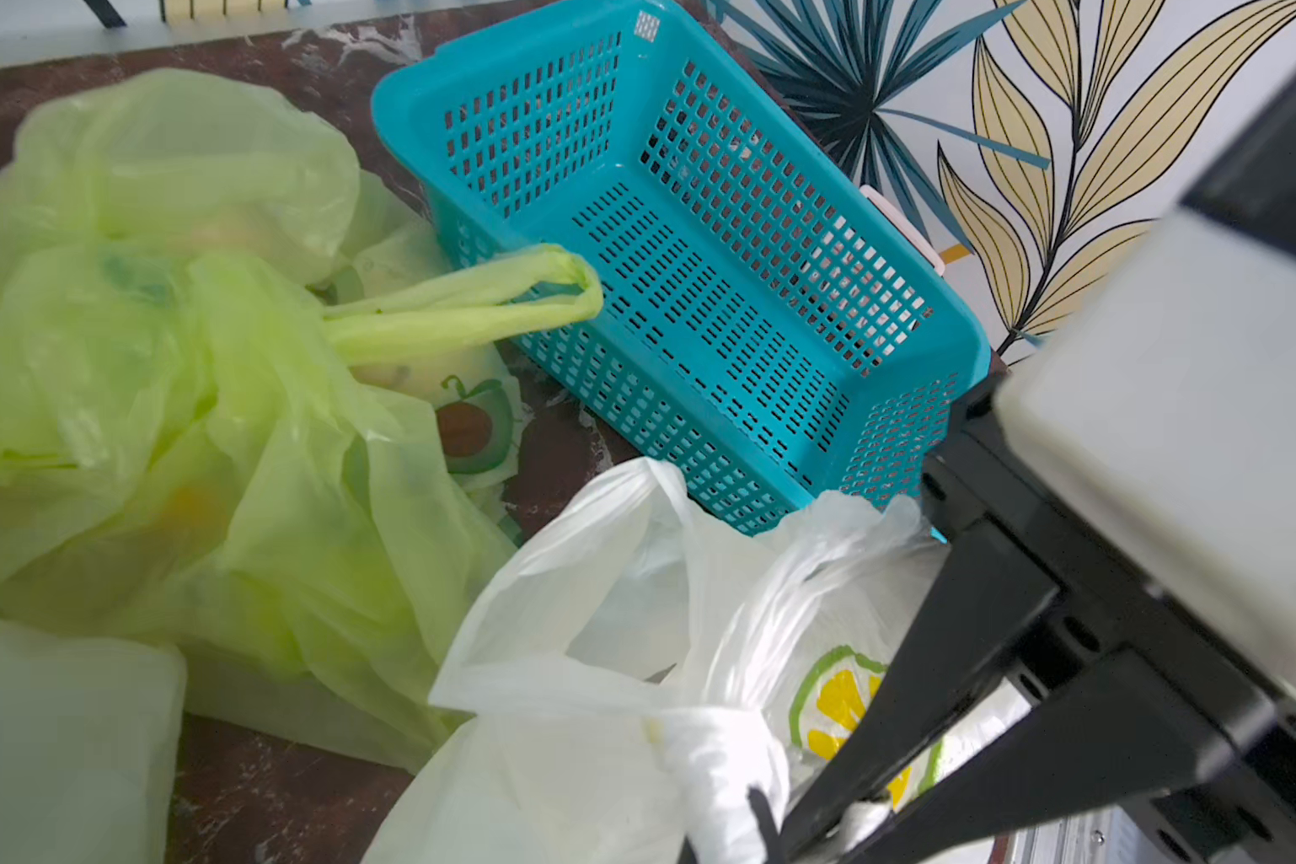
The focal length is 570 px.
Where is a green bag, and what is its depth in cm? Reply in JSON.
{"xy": [178, 484], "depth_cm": 16.6}
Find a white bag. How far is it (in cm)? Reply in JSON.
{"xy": [104, 688], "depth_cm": 16.9}
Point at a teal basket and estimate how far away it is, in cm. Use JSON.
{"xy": [779, 354], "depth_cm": 47.3}
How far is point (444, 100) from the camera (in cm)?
27.6
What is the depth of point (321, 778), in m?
0.237
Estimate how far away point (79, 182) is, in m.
0.151
